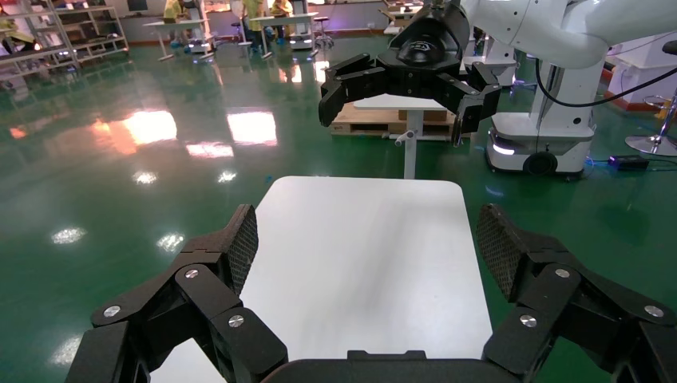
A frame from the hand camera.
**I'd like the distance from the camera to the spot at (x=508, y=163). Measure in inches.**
About 84.0 in.

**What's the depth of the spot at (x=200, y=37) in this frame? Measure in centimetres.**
About 524.7 cm.

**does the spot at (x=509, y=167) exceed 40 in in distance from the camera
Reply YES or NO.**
YES.

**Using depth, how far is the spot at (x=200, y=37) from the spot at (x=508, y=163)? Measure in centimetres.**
About 495.0 cm.

